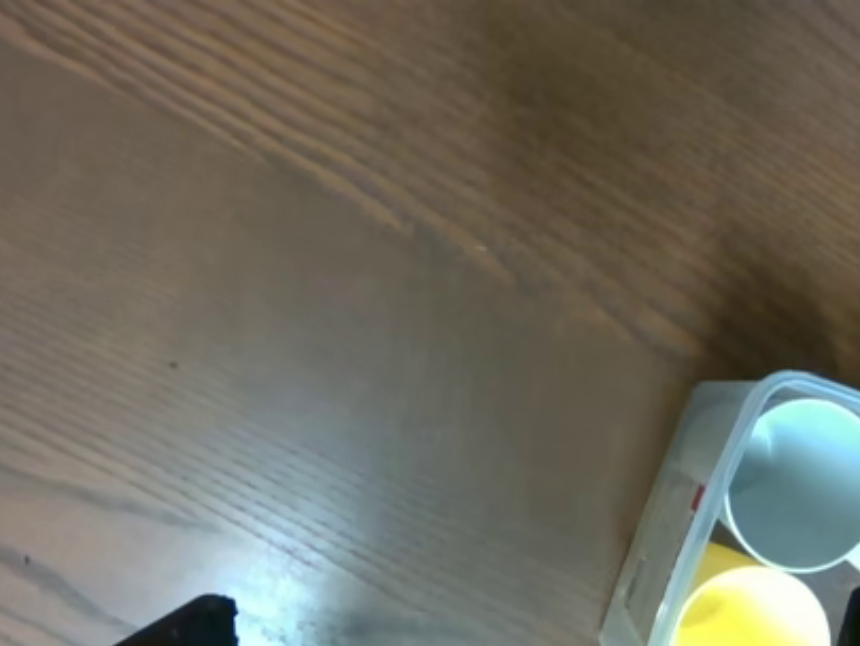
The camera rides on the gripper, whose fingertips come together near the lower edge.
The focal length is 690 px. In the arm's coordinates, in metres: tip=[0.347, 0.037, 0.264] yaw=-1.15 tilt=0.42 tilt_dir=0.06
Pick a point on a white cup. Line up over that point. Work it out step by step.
White cup: pixel (805, 491)
Spot straight below the gripper: (442, 414)
Error right in the picture: about 0.184 m
Error up in the picture: about -0.035 m
Picture right, in the arm's axes = (cos(yaw), sin(yaw)) = (cos(-1.15), sin(-1.15)) = (0.408, -0.913)
Picture up, in the arm's axes = (-sin(yaw), cos(yaw)) = (0.913, 0.408)
Move = error right * picture right + error up * picture up = 0.184 * (0.408, -0.913) + (-0.035) * (0.913, 0.408) = (0.043, -0.182) m
Target = tip + move = (0.347, 0.037) + (0.043, -0.182) = (0.390, -0.145) m
Length of the move = sqrt(0.043^2 + (-0.182)^2) = 0.187 m
Lined up before moving (within 0.02 m)? 0.187 >= 0.02, so no
